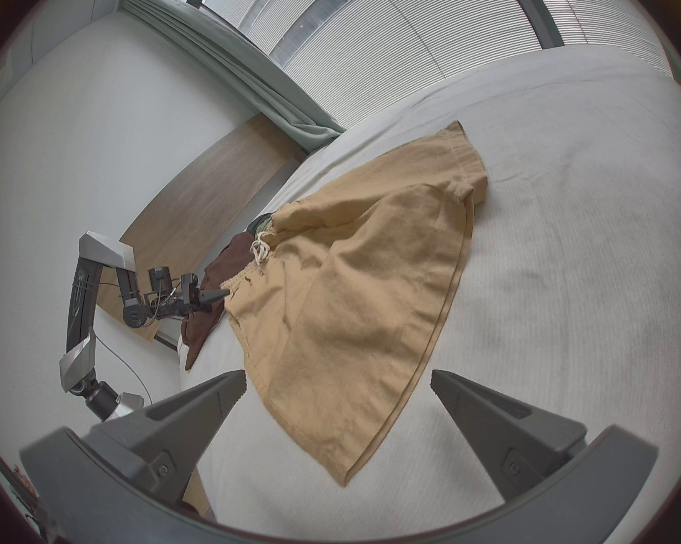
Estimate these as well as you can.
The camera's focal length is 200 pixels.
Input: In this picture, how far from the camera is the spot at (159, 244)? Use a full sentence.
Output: From the lens, the spot at (159, 244) is about 28.7 inches away.
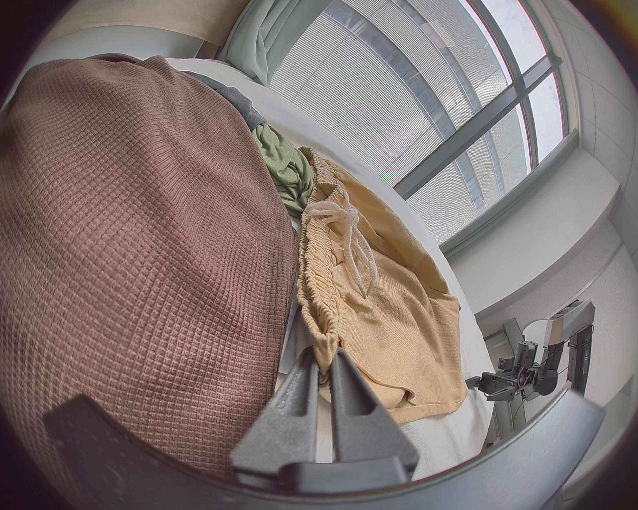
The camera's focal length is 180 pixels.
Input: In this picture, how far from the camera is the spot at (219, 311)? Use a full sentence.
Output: From the lens, the spot at (219, 311) is about 2.5 inches away.
